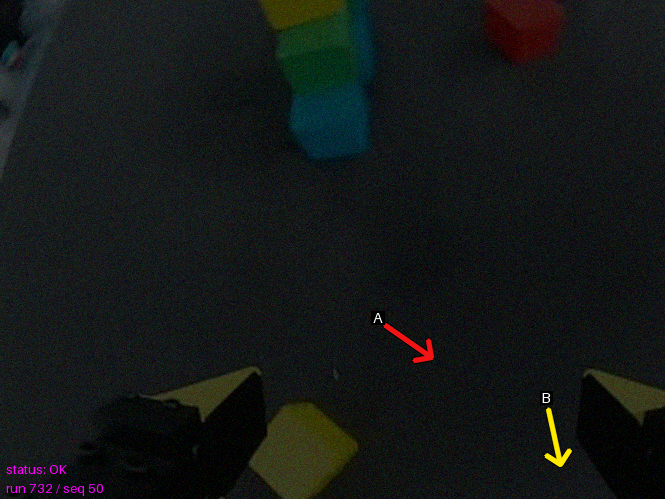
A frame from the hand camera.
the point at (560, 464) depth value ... 0.15 m
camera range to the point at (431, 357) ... 0.18 m
